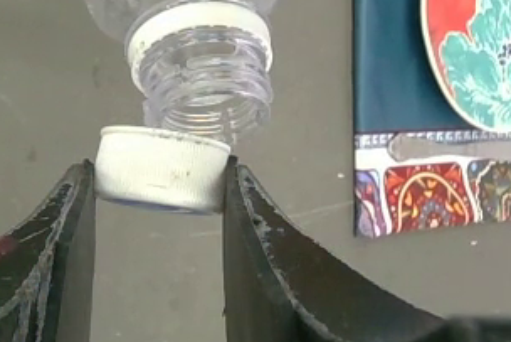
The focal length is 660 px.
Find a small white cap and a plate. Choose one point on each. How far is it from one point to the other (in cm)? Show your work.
Small white cap: at (167, 169), depth: about 13.9 cm
Plate: at (491, 26), depth: about 64.7 cm
Gap across the image: about 32.1 cm
Depth gap = 64.7 - 13.9 = 50.8 cm
Distance = sqrt(gap across the image^2 + depth gap^2) = sqrt(32.1^2 + 50.8^2) = 60.1 cm
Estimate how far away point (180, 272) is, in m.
0.48
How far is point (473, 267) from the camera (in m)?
0.64
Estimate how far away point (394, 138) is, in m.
0.59
